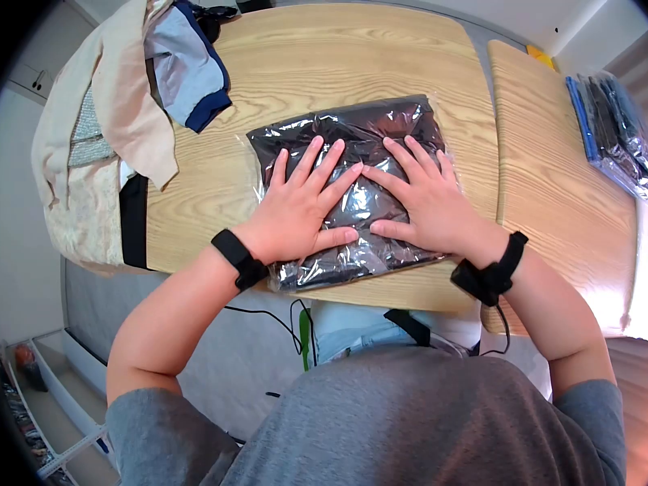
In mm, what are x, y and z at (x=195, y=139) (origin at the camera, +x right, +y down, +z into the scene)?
(-222, -175, 357)

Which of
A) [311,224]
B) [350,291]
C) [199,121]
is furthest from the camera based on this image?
[199,121]

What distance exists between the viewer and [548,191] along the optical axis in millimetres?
271

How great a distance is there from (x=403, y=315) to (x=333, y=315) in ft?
0.524

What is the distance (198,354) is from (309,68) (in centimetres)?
135.8

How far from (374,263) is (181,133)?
0.393 meters

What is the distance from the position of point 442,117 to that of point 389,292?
268mm

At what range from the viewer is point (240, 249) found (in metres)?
0.234

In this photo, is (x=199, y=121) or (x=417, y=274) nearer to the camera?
(x=417, y=274)

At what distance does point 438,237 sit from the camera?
0.801 feet

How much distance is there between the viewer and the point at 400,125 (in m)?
0.281

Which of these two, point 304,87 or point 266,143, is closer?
point 266,143

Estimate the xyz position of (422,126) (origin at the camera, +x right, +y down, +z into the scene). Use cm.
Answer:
(12.6, -15.5, 28.4)

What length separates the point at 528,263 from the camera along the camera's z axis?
0.189 m

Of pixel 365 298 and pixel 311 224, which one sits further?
pixel 365 298

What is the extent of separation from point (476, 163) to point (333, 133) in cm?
20.9

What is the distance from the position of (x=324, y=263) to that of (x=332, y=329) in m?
0.276

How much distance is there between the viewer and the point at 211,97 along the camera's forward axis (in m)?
0.339

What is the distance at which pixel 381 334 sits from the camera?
436 mm

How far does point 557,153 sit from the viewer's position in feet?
0.861

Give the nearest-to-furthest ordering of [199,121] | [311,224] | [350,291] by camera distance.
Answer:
[311,224] < [350,291] < [199,121]

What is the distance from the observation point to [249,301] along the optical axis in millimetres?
1110

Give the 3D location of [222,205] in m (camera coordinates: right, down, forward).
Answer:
(-0.148, -0.054, 0.340)
